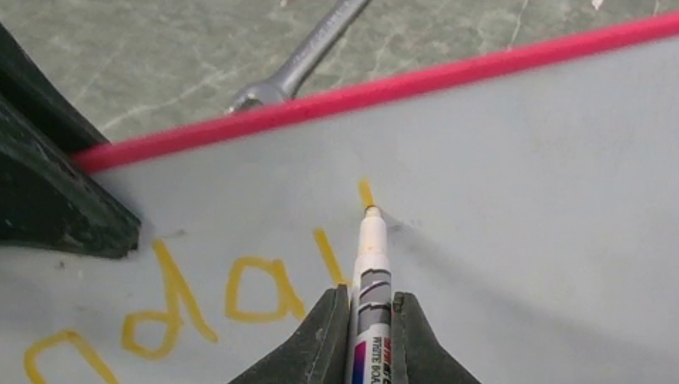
closer: pixel <664, 148> or pixel <676, 357>:
pixel <664, 148>
pixel <284, 296> depth estimate:
200 millimetres
pixel <486, 349> depth:
218 millimetres
distance pixel <486, 349> to pixel <284, 296>:
78 millimetres
